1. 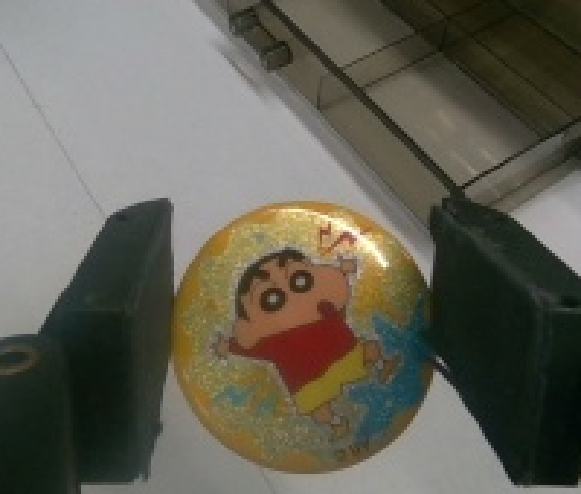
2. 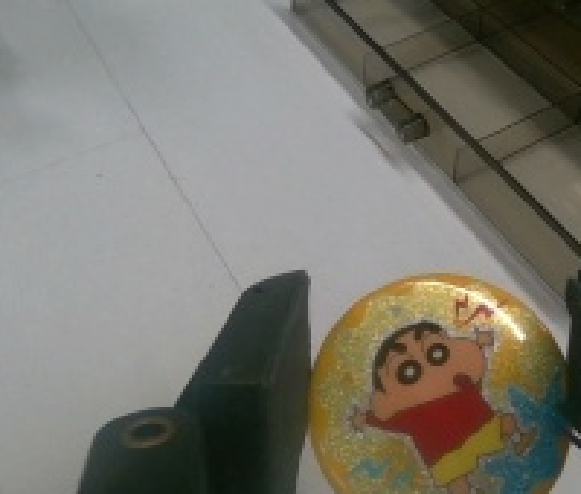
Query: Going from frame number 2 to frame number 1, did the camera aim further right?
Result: Yes.
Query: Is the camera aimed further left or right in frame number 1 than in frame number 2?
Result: Right.
